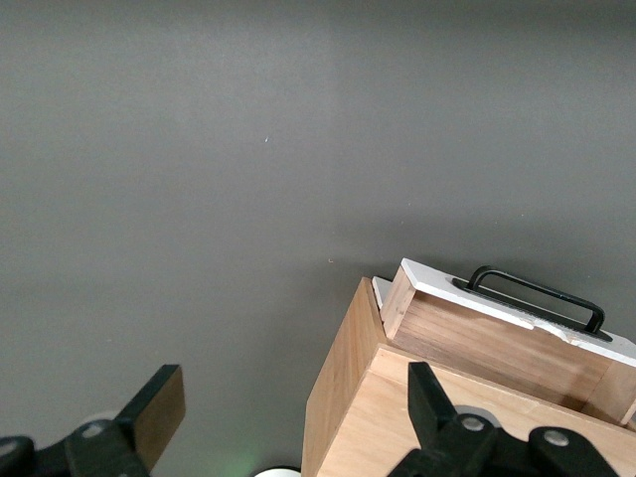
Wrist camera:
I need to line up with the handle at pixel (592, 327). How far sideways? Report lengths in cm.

Around 33.1 centimetres right.

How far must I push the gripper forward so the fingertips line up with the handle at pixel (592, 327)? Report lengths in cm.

I'd say 28.3 centimetres.

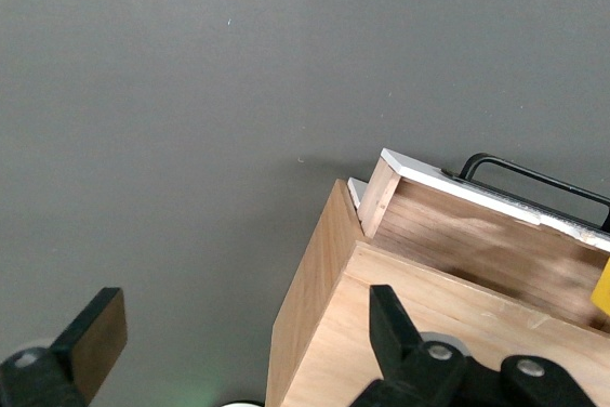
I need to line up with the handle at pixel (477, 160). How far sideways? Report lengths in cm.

Around 20.5 centimetres right.

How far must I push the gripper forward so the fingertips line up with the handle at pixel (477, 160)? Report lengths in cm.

I'd say 24.2 centimetres.

